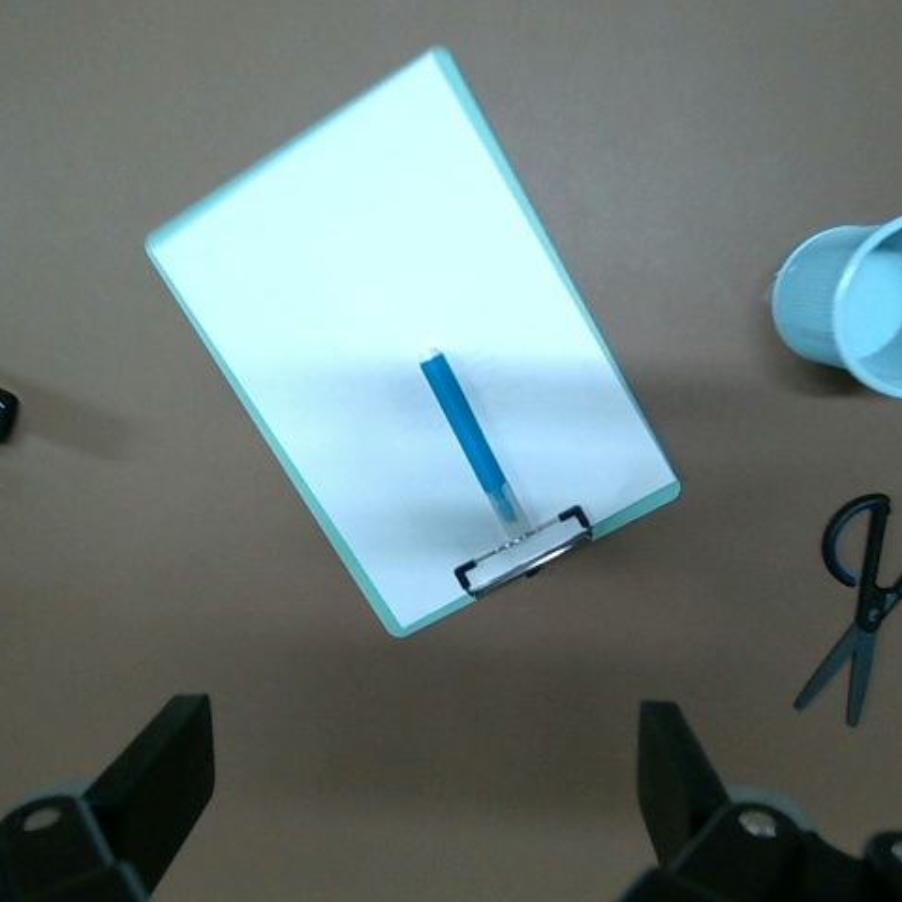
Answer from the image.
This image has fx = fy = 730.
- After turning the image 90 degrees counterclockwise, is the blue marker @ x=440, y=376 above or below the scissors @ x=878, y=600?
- Below.
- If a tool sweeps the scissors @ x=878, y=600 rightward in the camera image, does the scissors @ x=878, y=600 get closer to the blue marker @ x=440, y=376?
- No.
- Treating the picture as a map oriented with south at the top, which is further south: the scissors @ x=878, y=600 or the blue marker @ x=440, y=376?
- The blue marker.
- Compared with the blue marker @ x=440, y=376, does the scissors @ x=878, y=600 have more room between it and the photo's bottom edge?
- No.
